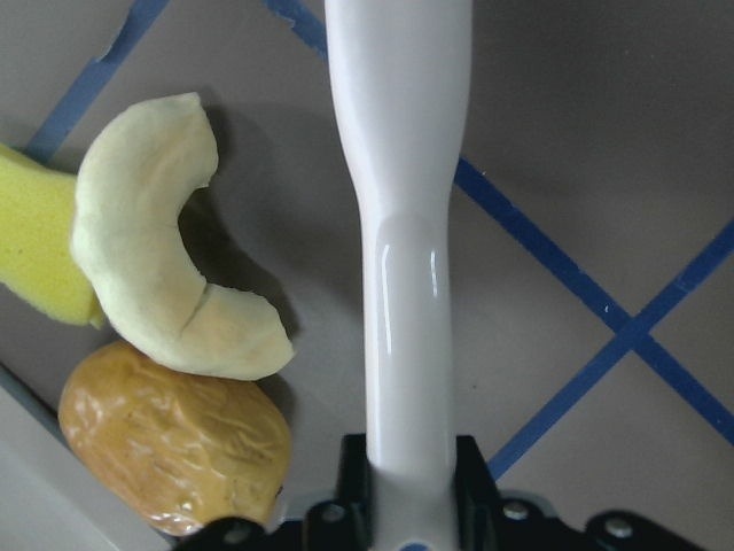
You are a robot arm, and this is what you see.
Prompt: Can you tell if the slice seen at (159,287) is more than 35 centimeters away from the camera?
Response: No

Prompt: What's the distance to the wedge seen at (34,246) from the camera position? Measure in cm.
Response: 19.2 centimeters

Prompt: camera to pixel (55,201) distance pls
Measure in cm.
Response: 19.0 centimeters

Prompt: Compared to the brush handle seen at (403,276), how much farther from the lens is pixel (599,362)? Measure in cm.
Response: 10.0 centimeters

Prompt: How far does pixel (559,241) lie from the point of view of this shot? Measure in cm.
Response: 22.2 centimeters

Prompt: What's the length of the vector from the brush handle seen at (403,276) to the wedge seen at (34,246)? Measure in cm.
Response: 14.4 centimeters

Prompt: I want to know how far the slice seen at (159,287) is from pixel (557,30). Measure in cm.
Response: 17.7 centimeters

